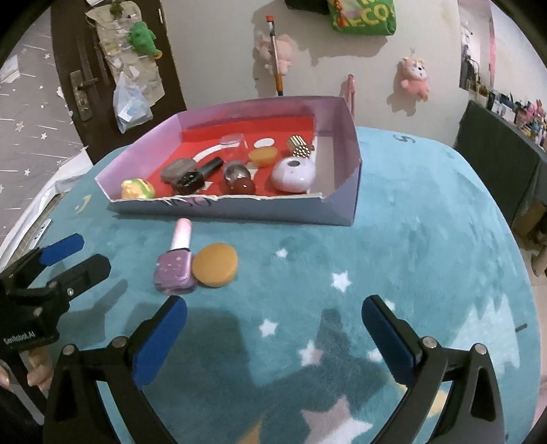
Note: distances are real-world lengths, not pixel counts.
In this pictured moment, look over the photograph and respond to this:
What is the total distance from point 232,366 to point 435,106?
1464mm

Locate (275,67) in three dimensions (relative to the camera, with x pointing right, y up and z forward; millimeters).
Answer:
(9, 797, 891)

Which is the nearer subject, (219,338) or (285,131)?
(219,338)

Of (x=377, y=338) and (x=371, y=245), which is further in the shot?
(x=371, y=245)

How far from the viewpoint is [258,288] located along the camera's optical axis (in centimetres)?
15.5

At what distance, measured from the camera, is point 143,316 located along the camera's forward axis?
0.144 m

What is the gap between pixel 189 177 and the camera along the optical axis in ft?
0.798

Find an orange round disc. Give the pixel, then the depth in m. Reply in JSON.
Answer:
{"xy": [215, 264], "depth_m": 0.155}

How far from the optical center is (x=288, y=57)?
868 mm

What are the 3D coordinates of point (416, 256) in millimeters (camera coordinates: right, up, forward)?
(123, -28, 151)

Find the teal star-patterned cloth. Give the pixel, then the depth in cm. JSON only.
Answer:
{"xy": [412, 256], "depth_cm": 15.3}

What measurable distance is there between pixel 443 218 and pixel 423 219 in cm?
3.0

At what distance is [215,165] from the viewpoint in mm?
273

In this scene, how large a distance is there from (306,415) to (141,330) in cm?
10.3

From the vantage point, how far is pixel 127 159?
26.5cm

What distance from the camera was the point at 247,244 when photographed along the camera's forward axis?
187 mm

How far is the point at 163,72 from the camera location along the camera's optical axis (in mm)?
945

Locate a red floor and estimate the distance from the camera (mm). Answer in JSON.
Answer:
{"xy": [279, 129], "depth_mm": 336}

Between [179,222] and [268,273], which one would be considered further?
[179,222]

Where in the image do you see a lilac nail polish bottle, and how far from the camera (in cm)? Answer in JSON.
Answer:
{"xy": [177, 264], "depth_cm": 15.6}

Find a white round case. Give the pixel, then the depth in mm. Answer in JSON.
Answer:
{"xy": [294, 174], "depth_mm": 209}

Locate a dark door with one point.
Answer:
(88, 63)

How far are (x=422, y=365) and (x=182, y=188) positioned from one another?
0.262 metres
